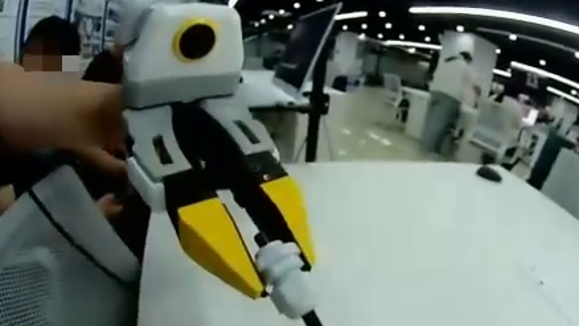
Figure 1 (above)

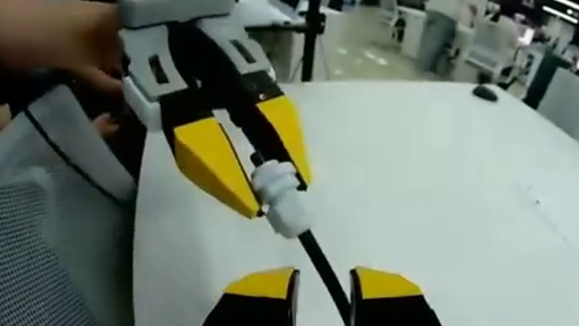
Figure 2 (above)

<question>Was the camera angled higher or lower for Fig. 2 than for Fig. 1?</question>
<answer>lower</answer>
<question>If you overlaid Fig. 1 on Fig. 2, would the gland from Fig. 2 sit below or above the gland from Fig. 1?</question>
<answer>above</answer>
